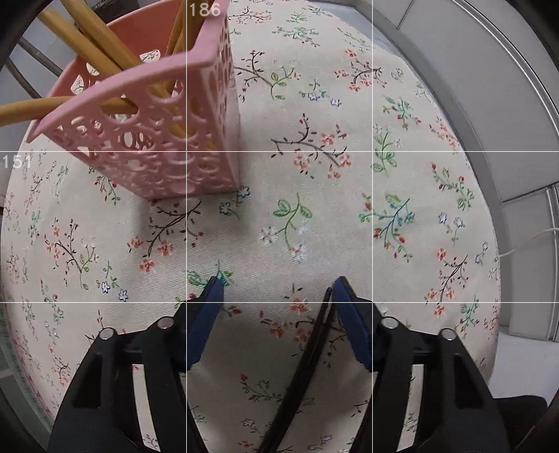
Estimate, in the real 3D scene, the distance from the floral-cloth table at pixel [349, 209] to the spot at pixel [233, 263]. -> Somewhere around 7.4cm.
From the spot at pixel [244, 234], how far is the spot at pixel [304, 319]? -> Estimated: 5.8cm.
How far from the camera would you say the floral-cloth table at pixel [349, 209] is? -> The camera is 12.3cm from the floral-cloth table at pixel [349, 209].
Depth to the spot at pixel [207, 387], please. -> It's roughly 10.0cm from the lens.
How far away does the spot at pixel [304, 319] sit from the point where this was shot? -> Close to 11.1cm.
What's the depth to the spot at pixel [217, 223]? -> It's 11.7cm away.
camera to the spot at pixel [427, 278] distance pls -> That's 12.0cm.
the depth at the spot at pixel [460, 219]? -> Maybe 12.7cm.
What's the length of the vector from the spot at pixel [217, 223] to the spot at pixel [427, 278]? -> approx 14.1cm
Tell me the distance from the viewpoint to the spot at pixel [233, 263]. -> 11.4cm from the camera.
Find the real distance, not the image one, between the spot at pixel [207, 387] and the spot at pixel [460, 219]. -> Somewhere around 21.7cm.
